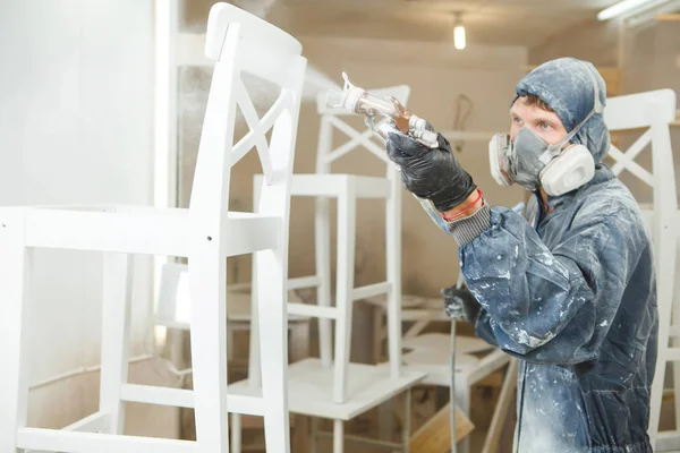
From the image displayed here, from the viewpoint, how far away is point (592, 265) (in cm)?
118

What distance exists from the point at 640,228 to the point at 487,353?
1546 mm

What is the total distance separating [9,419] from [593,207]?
109 cm

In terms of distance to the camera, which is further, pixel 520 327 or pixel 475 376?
pixel 475 376

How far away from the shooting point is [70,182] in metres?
2.13

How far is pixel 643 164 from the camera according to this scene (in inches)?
102

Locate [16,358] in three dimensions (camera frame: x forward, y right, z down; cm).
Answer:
(125, -56, 23)

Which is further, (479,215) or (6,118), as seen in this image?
(6,118)

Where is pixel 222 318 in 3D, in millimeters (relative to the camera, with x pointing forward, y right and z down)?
(1188, -192, 151)

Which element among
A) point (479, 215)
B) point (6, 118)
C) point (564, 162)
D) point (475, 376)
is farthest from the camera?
point (475, 376)

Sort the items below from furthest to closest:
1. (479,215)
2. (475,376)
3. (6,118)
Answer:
1. (475,376)
2. (6,118)
3. (479,215)

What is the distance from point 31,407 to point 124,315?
619 millimetres

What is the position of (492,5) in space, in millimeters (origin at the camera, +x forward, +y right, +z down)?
(2781, 584, -849)

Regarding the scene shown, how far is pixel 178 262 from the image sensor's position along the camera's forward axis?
2.70 m

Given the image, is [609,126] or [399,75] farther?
[399,75]

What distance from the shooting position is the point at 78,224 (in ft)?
3.97

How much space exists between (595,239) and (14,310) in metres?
1.00

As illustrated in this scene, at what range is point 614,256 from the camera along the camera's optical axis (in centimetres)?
122

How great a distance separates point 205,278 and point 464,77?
190cm

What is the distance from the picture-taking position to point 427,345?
2768 millimetres

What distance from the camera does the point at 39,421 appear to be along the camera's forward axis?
6.66ft

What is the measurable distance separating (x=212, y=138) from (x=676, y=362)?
1785mm

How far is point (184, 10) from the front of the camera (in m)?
2.58
